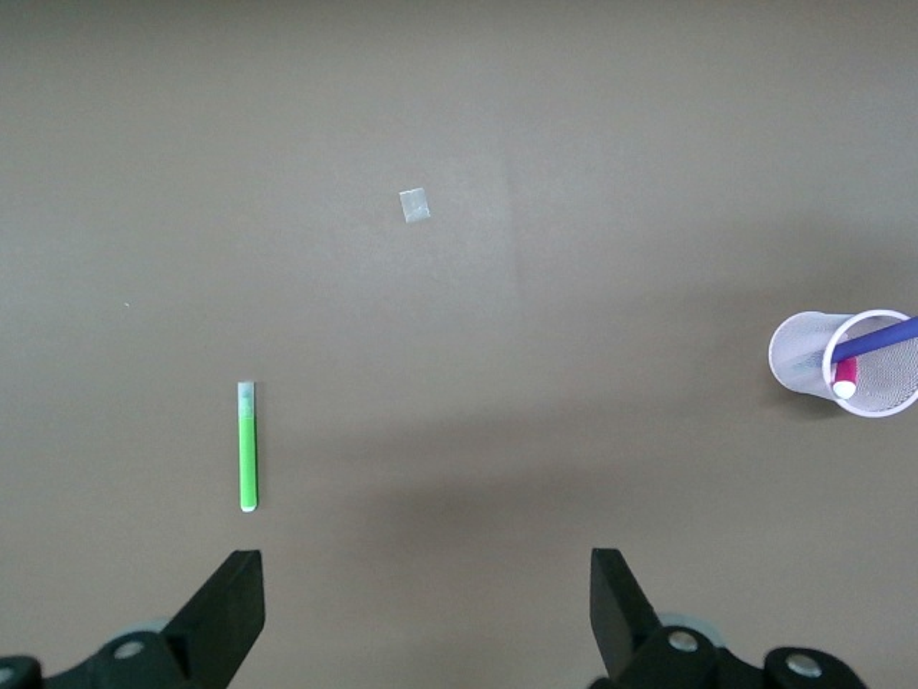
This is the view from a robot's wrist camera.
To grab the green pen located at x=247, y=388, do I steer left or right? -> left
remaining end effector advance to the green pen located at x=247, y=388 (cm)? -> Roughly 39.3 cm ahead of the tips.
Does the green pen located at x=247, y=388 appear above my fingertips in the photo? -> Yes.
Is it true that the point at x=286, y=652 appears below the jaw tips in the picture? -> Yes.
